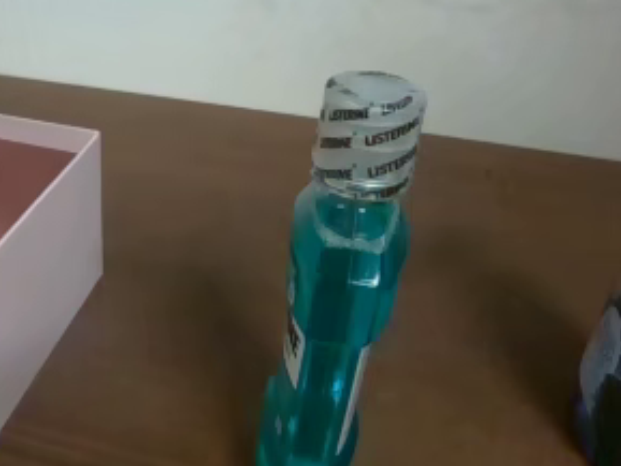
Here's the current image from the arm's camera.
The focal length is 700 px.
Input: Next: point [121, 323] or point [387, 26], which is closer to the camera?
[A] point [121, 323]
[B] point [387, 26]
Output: [A] point [121, 323]
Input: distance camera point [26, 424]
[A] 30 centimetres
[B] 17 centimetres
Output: [A] 30 centimetres
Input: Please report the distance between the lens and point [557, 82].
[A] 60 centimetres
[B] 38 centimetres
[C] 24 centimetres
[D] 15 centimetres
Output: [A] 60 centimetres
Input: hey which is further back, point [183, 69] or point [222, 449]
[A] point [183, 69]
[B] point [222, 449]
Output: [A] point [183, 69]
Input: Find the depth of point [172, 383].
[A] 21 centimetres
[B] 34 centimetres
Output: [B] 34 centimetres
